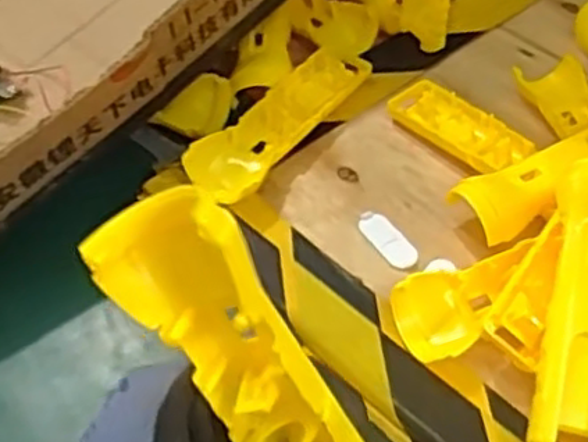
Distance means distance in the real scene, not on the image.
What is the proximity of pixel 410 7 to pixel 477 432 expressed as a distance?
1.184ft

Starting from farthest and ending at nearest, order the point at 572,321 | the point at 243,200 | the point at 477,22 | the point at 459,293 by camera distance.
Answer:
1. the point at 477,22
2. the point at 243,200
3. the point at 459,293
4. the point at 572,321

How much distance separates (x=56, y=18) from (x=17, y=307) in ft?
0.752

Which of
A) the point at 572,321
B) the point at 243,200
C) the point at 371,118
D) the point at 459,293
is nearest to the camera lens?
the point at 572,321

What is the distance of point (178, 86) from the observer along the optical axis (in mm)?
603

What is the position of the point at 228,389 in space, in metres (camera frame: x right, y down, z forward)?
(-0.022, 0.059, 0.309)

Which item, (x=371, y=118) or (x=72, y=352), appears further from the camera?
(x=371, y=118)

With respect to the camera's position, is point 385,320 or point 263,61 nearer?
point 385,320

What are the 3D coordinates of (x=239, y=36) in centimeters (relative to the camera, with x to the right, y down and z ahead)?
(-3.8, -13.3, 63.0)

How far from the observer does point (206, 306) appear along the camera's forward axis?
30.2cm

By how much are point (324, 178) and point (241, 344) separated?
293 mm

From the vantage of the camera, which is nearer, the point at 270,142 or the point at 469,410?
the point at 469,410

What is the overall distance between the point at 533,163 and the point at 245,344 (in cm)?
30.1

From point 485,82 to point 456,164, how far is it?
9.7 centimetres

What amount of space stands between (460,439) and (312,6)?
386 mm

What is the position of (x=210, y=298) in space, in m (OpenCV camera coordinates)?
(-0.027, 0.026, 0.300)

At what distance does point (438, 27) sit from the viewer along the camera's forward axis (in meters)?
0.675

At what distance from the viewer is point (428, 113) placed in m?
0.608

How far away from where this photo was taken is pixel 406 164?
1.947ft

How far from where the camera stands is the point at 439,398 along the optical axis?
0.478 meters

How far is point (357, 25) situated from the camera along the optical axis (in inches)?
26.92

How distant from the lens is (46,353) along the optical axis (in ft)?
1.743

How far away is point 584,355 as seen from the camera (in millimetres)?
443
